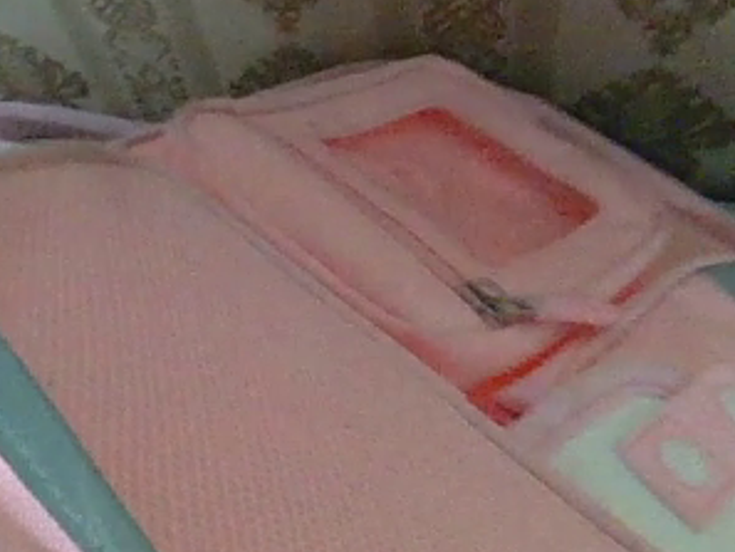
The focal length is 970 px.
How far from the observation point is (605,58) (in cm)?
37.9

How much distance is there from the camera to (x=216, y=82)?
43.4 centimetres

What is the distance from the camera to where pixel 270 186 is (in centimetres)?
33.4

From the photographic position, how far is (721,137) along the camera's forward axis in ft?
1.332

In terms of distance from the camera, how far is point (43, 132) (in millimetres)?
469

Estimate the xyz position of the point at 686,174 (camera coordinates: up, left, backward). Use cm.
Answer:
(4.2, -13.1, -43.0)

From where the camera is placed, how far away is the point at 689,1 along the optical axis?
0.348 m

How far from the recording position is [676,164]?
427 mm

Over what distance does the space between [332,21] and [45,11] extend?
0.423 feet

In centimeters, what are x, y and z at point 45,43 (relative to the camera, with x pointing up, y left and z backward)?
(10.7, 14.7, -43.0)

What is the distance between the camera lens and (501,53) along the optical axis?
0.385m

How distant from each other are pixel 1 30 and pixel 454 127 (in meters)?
0.215

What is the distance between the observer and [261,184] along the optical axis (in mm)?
334

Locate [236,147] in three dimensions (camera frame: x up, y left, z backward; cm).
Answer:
(4.5, 4.7, -34.1)
